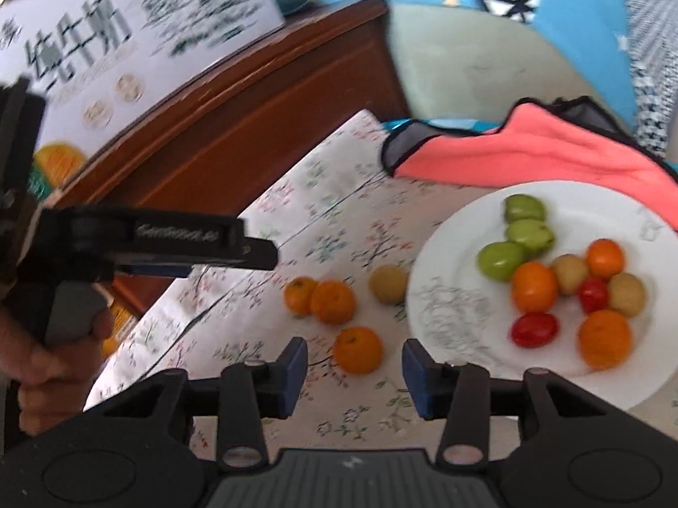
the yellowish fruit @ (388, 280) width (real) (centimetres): 2.8
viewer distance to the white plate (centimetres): 23.6
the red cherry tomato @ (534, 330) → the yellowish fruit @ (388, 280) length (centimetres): 10.9
